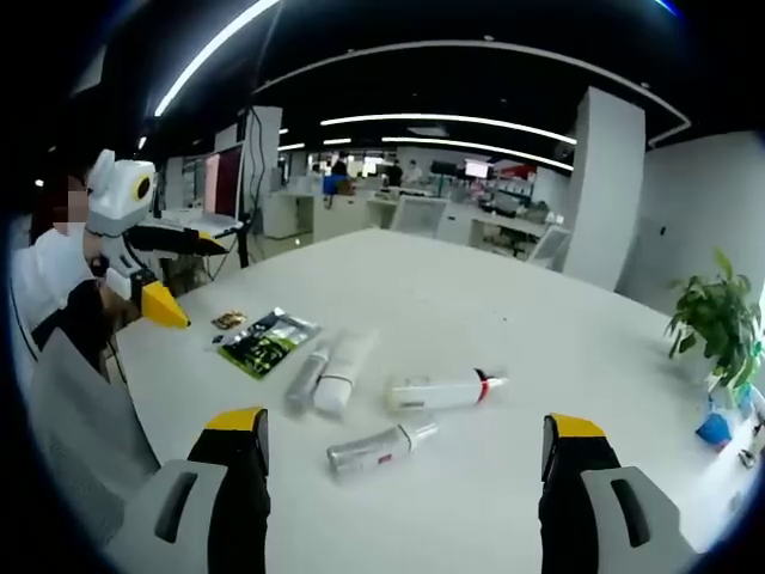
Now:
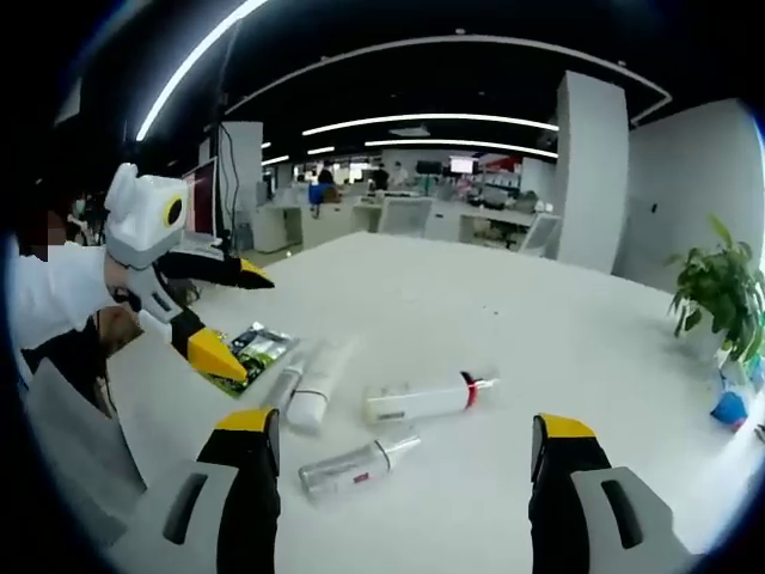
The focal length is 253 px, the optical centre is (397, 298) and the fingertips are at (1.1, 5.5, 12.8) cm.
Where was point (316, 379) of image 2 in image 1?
[341, 366]
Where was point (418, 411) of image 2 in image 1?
[436, 403]
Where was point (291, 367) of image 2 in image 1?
[316, 353]
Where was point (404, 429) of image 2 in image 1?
[424, 418]
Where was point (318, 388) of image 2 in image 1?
[344, 374]
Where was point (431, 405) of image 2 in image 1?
[447, 398]
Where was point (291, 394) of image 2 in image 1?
[317, 379]
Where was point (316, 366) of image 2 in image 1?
[340, 354]
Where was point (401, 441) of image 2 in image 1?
[421, 428]
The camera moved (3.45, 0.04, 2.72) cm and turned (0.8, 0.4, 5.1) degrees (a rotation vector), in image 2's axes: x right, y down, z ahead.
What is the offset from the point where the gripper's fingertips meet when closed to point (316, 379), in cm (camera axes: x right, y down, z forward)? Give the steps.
Match in image 1: (341, 366)
Lens distortion: too large to triangulate
Depth by eye ≈ 28.9 cm
Right of the camera ≈ -10.0 cm
Down from the camera ≈ 10.0 cm
Offset = (right, down, depth) - fingertips = (-10.0, 10.0, 28.9) - (1.1, 5.5, 12.8) = (-11.1, 4.5, 16.1) cm
If I closed now, would that point be between the fingertips? no
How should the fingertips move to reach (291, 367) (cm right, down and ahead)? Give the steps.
Match in image 1: (316, 353)
Lens distortion: too large to triangulate
Depth by eye ≈ 31.2 cm
Right of the camera ≈ -14.4 cm
Down from the camera ≈ 9.4 cm
Offset = (right, down, depth) - fingertips = (-14.4, 9.4, 31.2) - (1.1, 5.5, 12.8) = (-15.5, 3.9, 18.4) cm
If I closed now, would that point be between the fingertips? no
